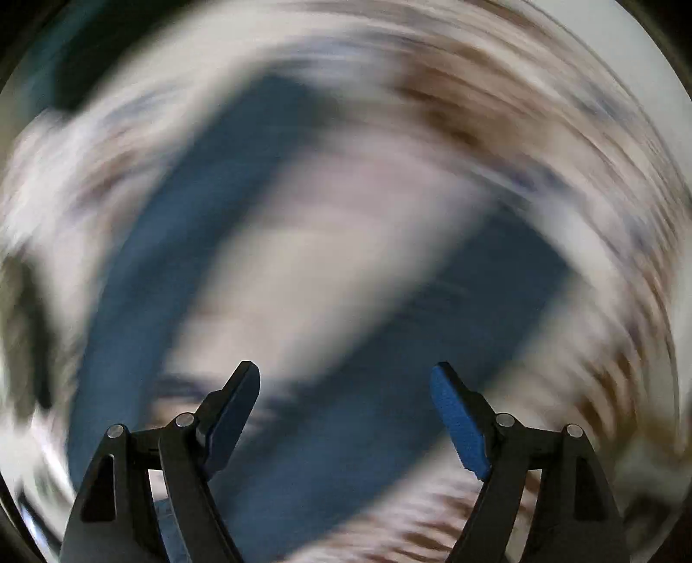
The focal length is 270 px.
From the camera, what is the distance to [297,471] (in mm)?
174

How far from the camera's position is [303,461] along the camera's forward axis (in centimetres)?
17.3

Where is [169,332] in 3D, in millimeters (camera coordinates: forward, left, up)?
(176, 136, -30)

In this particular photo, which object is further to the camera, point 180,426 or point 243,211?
point 243,211

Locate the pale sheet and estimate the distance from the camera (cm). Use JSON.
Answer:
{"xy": [312, 259], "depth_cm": 16.6}

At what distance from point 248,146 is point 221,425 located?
18.0 centimetres

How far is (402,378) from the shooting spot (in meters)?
0.166

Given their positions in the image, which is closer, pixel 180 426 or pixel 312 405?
pixel 180 426

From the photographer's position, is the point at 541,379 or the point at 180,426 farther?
the point at 541,379

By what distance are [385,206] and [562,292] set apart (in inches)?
6.03

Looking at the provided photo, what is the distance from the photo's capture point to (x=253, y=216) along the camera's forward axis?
167 mm

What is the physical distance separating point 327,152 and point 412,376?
0.161 m

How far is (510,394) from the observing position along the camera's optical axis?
0.160 metres

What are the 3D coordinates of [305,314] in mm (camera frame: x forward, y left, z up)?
(168, 23, -13)

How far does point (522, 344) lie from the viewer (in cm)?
15.8

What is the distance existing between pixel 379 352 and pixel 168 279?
165 millimetres

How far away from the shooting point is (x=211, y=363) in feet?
0.574

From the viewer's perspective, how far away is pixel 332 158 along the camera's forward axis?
0.530ft
